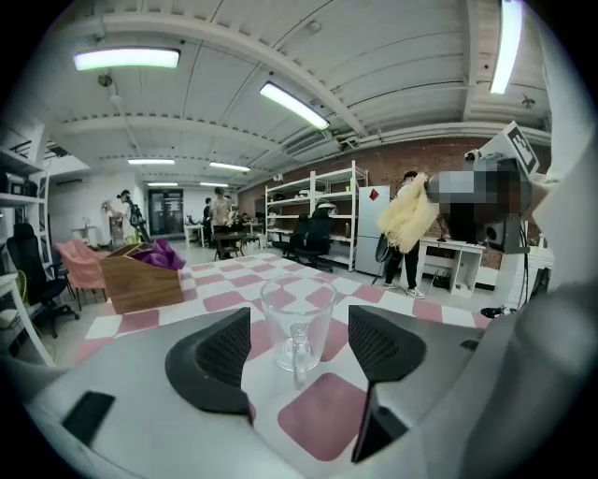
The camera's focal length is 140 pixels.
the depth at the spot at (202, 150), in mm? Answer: Close to 3030 mm.
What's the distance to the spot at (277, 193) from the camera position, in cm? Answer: Maybe 436.4 cm.
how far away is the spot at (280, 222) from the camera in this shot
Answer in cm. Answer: I'd estimate 463.2 cm.
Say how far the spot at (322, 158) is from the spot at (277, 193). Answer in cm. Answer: I'd say 178.8 cm.
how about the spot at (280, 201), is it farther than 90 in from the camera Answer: yes
